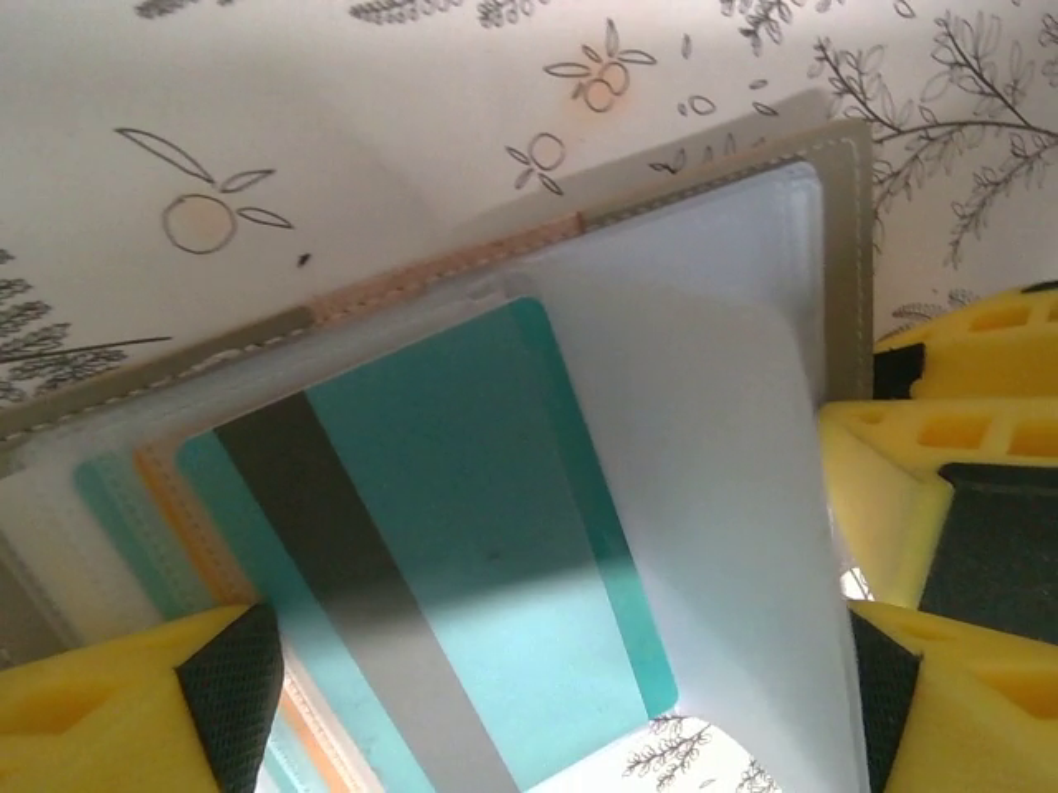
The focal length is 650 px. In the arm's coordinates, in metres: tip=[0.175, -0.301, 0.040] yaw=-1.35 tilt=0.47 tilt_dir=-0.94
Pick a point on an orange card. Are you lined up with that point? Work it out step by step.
Orange card: pixel (174, 496)
Going straight down, the gripper lands at: (506, 582)
Offset right in the picture ≈ -0.046 m
Offset up in the picture ≈ 0.023 m
Picture right, in the arm's axes = (cos(yaw), sin(yaw)) = (cos(-1.35), sin(-1.35)) = (0.219, -0.976)
Picture up, in the arm's axes = (-sin(yaw), cos(yaw)) = (0.976, 0.219)
Move = offset right × picture right + offset up × picture up = -0.046 × (0.219, -0.976) + 0.023 × (0.976, 0.219) = (0.012, 0.050) m
Goal = tip + move = (0.175, -0.301) + (0.012, 0.050) = (0.187, -0.251) m
Length of the move = √(0.012² + 0.050²) = 0.051 m
Lined up (within 0.02 m)? 0.051 ≥ 0.02, so no
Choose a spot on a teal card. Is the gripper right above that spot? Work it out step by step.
Teal card: pixel (480, 546)
Going straight down, the gripper lands at: (506, 582)
Offset right in the picture ≈ -0.005 m
Offset up in the picture ≈ 0.007 m
Picture right, in the arm's axes = (cos(yaw), sin(yaw)) = (cos(-1.35), sin(-1.35)) = (0.219, -0.976)
Picture up, in the arm's axes = (-sin(yaw), cos(yaw)) = (0.976, 0.219)
Move = offset right × picture right + offset up × picture up = -0.005 × (0.219, -0.976) + 0.007 × (0.976, 0.219) = (0.006, 0.006) m
Goal = tip + move = (0.175, -0.301) + (0.006, 0.006) = (0.181, -0.295) m
Length of the move = √(0.006² + 0.006²) = 0.008 m
Lined up (within 0.02 m)? 0.008 < 0.02, so yes
